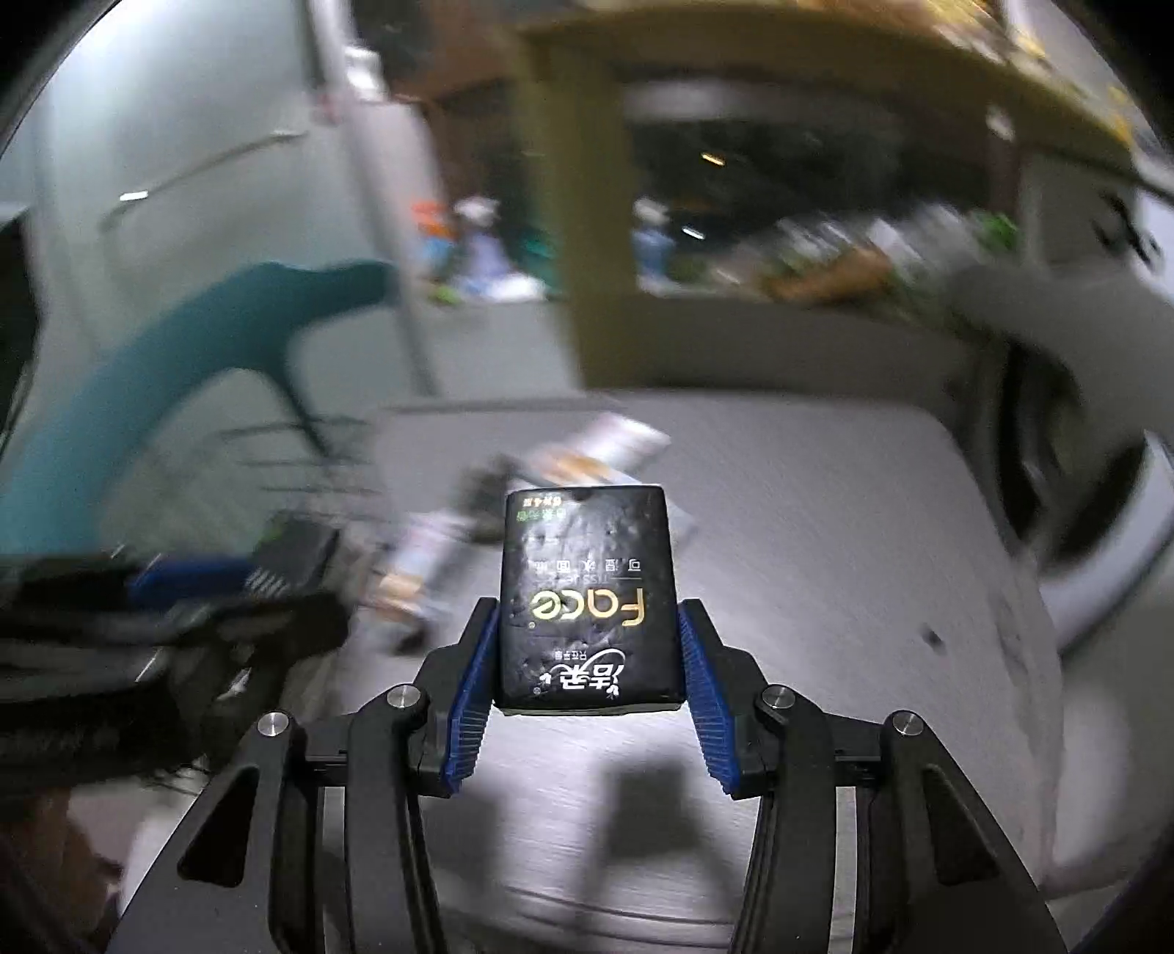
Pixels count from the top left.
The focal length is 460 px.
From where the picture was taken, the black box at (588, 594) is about 12.0 centimeters away.
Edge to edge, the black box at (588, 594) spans 4.7 centimeters.
